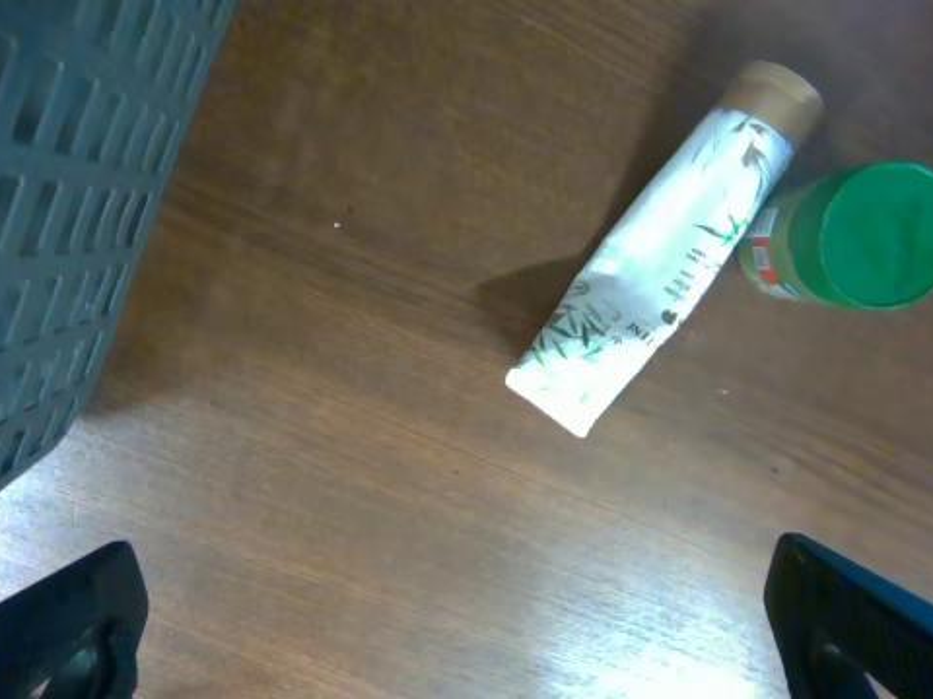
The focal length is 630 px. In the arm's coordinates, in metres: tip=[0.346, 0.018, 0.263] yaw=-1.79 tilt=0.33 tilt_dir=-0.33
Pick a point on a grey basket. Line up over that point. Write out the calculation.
Grey basket: at (16, 99)
Spot straight below the gripper: (441, 349)
Error right in the image ≈ -0.122 m
Error up in the image ≈ 0.093 m
Image right, in the arm's axes = (cos(yaw), sin(yaw)) = (cos(-1.79), sin(-1.79)) = (-0.217, -0.976)
Image up, in the arm's axes = (-sin(yaw), cos(yaw)) = (0.976, -0.217)
Move = error right × image right + error up × image up = -0.122 × (-0.217, -0.976) + 0.093 × (0.976, -0.217) = (0.117, 0.099) m
Target = tip + move = (0.346, 0.018) + (0.117, 0.099) = (0.463, 0.117) m
Distance to move = √(0.117² + 0.099²) = 0.153 m
Lined up before the move (within 0.02 m)? 0.153 ≥ 0.02, so no
